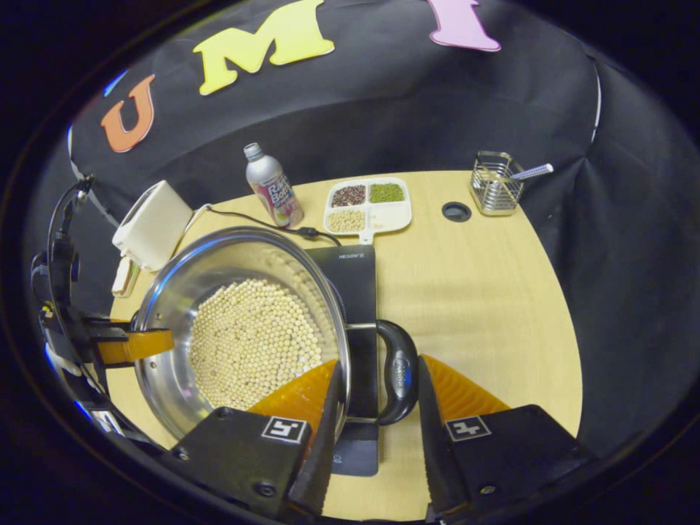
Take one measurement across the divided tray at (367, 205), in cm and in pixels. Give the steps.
Real size ≈ 16.1 cm
Edge pixels: (324, 214), (411, 206)
Size in the image = √((411 − 324)² + (214 − 206)²) = 87 px
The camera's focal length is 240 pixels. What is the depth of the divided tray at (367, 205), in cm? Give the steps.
Distance from the camera = focal length × real size ÷ size in the image = 240 × 16.1 ÷ 87 = 44.4 cm
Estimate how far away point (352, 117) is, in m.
0.438
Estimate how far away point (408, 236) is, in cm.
37.7
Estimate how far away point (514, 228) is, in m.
0.359
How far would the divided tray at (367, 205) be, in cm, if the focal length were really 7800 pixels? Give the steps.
Distance from the camera = focal length × real size ÷ size in the image = 7800 × 16.1 ÷ 87 = 1443.4 cm
